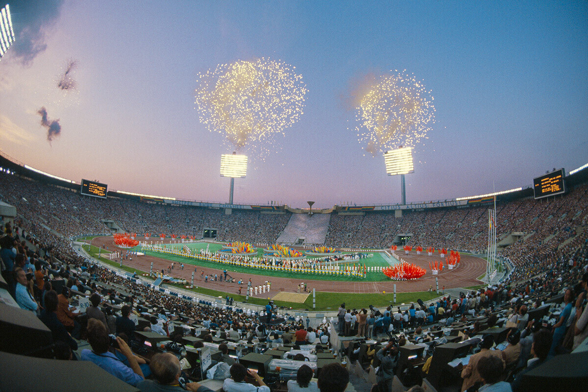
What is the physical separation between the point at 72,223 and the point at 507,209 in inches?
3634

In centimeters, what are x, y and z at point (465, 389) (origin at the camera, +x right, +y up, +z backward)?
(290, -326, -480)

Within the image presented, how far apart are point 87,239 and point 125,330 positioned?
61.8 m

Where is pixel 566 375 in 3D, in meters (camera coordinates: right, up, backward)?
(2.10, -1.38, -2.20)

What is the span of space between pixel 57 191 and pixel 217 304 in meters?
68.1

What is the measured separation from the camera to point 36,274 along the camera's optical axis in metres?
8.21

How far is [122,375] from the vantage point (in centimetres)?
330

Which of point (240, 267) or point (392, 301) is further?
point (240, 267)

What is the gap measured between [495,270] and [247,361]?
36.2 metres

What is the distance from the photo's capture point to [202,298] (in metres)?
25.1

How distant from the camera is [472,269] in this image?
3944 cm

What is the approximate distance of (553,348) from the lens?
530cm

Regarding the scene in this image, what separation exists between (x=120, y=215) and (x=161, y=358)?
89.3 metres

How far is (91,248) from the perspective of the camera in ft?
152

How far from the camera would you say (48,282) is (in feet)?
27.0

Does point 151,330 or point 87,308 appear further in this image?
point 151,330

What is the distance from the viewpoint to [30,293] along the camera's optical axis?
6410mm

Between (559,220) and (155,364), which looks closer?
(155,364)

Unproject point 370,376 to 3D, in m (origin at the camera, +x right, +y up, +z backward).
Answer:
(2.05, -4.85, -7.68)

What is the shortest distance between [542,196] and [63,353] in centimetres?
6650

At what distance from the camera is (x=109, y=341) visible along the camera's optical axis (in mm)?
3422

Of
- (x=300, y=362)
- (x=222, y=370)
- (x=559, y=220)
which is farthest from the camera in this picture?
(x=559, y=220)

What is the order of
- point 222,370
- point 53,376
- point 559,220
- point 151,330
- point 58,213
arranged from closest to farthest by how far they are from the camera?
1. point 53,376
2. point 222,370
3. point 151,330
4. point 559,220
5. point 58,213
